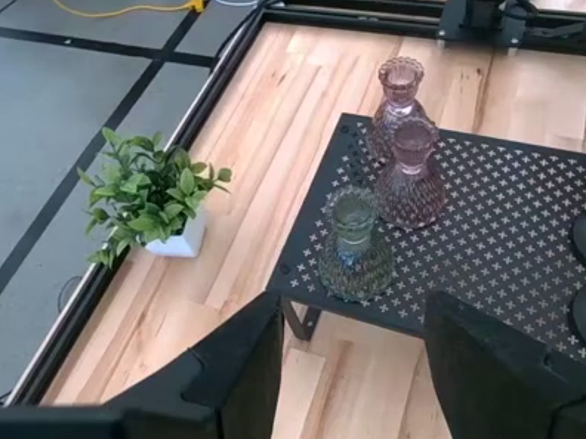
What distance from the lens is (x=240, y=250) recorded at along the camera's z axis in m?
0.611

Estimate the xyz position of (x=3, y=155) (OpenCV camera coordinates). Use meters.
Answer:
(-1.209, -0.266, 2.050)

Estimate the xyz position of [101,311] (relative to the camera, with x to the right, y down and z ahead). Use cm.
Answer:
(-23.4, 11.2, 59.2)

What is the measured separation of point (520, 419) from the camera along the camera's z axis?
65mm

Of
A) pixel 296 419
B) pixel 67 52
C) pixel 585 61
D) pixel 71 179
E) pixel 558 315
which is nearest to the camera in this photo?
pixel 558 315

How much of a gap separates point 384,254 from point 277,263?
9.6cm

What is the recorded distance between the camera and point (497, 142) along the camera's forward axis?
465mm

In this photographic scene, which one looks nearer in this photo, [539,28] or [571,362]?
[571,362]

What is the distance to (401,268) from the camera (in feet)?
1.352

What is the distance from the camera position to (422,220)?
16.73 inches

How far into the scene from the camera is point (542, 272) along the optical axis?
0.388 m

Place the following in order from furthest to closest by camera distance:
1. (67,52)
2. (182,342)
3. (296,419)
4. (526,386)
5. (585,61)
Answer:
(67,52) > (585,61) > (182,342) > (296,419) > (526,386)

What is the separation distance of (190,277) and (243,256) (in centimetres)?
7.1

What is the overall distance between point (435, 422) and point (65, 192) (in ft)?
5.819

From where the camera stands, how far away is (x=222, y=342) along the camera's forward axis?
0.254 feet

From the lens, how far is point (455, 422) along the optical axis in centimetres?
8.8

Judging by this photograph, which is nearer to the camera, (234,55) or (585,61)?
(585,61)

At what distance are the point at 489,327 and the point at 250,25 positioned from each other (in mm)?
837

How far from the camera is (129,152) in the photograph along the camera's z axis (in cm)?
52.8

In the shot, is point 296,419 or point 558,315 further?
point 296,419

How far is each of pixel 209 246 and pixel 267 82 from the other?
301 millimetres

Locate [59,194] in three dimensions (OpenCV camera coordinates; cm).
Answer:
(-89.8, -9.6, 188.4)

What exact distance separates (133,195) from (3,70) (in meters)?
2.352
